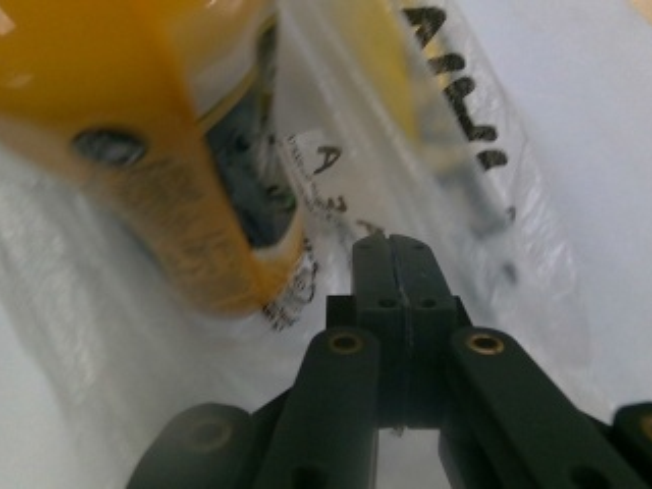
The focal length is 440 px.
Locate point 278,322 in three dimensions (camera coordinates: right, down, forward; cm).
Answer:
(-1.7, 2.8, 16.2)

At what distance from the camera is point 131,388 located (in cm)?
16.1

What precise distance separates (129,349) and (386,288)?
0.391ft

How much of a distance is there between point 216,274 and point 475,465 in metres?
0.092

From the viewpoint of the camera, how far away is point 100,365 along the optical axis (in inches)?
6.50

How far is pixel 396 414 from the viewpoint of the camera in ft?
0.256

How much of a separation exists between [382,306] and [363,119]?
4.77 inches

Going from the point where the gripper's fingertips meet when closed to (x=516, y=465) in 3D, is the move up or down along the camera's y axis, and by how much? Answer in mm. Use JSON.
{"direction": "down", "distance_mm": 19}

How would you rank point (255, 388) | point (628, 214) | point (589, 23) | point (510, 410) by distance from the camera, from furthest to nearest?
1. point (589, 23)
2. point (628, 214)
3. point (255, 388)
4. point (510, 410)

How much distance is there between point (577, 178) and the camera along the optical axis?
7.90 inches

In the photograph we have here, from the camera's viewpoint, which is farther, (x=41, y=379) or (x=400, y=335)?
(x=41, y=379)

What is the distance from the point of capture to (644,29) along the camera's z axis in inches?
9.35

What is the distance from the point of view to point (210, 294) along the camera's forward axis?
13.4cm

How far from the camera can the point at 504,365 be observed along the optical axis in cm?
6.4

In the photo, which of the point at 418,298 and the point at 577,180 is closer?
the point at 418,298

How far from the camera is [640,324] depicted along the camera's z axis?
175mm

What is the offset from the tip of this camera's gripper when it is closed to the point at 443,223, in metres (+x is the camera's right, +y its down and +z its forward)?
(0.033, -0.015, 0.064)

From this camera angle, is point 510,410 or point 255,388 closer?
point 510,410

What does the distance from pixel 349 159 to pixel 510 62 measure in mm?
116

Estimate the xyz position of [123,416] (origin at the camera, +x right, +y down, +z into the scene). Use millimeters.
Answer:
(-70, 60, 156)

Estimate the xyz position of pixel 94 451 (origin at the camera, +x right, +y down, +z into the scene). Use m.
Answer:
(-0.078, 0.070, 0.153)

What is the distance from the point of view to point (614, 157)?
0.673 feet

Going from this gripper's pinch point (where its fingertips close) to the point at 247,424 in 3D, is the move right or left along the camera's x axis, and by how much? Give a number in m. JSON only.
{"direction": "left", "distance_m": 0.024}

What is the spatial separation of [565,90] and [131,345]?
0.232 metres

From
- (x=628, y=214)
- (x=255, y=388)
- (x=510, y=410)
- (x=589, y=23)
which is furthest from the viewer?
(x=589, y=23)

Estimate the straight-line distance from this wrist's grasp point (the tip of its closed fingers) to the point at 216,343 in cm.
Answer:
8.0

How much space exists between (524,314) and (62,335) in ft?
0.581
